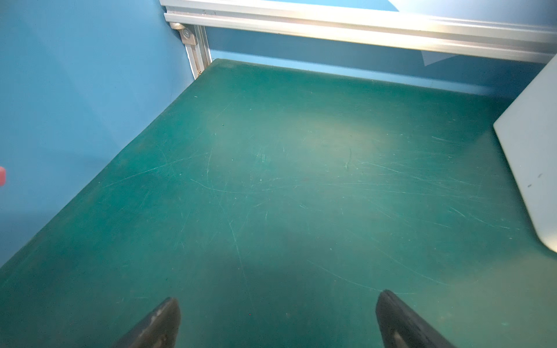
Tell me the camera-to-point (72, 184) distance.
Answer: approx. 214 millimetres
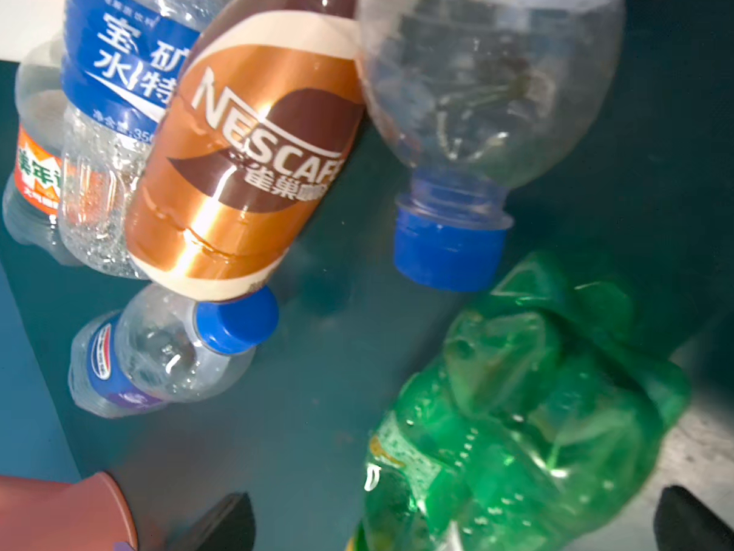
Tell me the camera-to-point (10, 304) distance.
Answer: approx. 609 millimetres
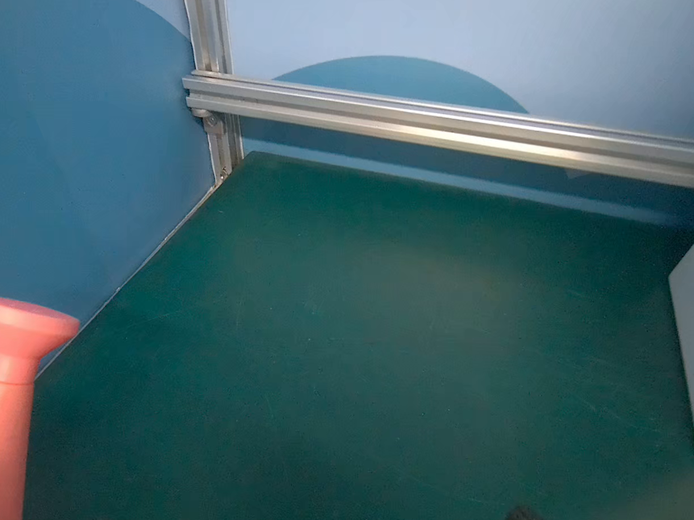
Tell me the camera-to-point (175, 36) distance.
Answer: approx. 407 millimetres
